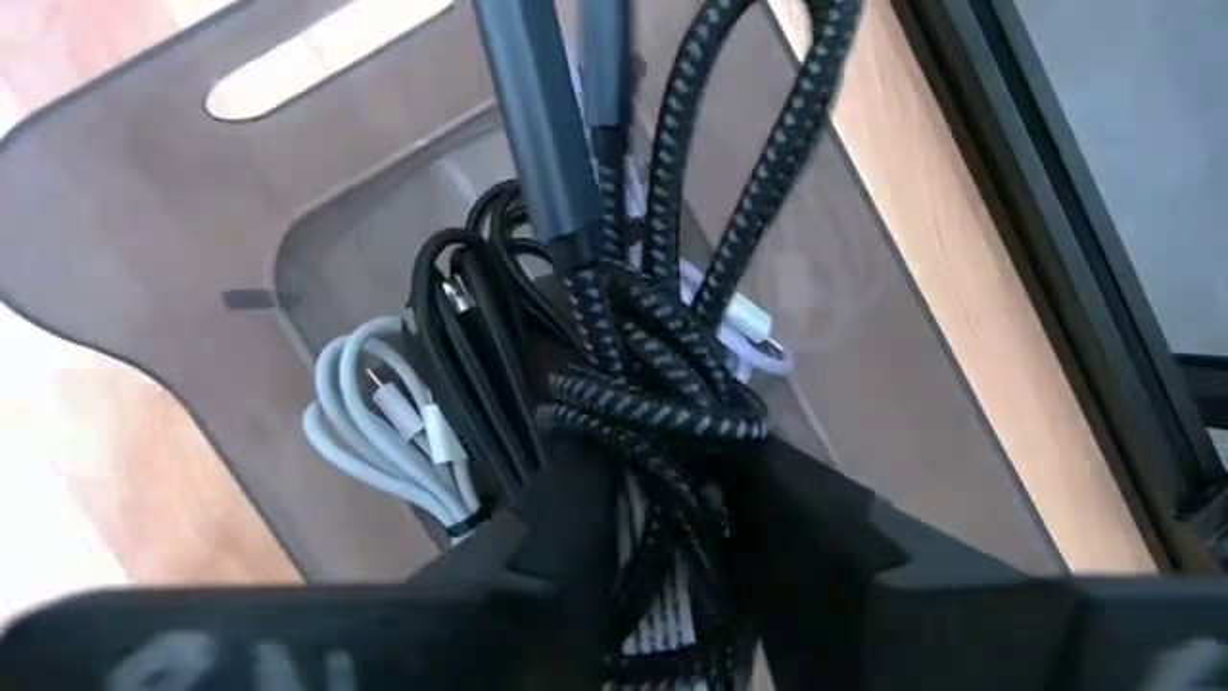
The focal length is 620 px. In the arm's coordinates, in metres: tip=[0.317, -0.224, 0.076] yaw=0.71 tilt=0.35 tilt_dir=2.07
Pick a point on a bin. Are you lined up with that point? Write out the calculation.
Bin: at (248, 229)
Where the gripper would land: (671, 445)
Gap right in the picture ≈ -0.111 m
Gap up in the picture ≈ 0.048 m
Picture right, in the arm's axes = (cos(yaw), sin(yaw)) = (cos(0.71), sin(0.71)) = (0.758, 0.652)
Picture up, in the arm's axes = (-sin(yaw), cos(yaw)) = (-0.652, 0.758)
Move = gap right × picture right + gap up × picture up = -0.111 × (0.758, 0.652) + 0.048 × (-0.652, 0.758) = (-0.115, -0.036) m
Goal = tip + move = (0.317, -0.224) + (-0.115, -0.036) = (0.202, -0.260) m
Length of the move = √((-0.115)² + (-0.036)²) = 0.121 m
Lined up (within 0.02 m)? 0.121 ≥ 0.02, so no
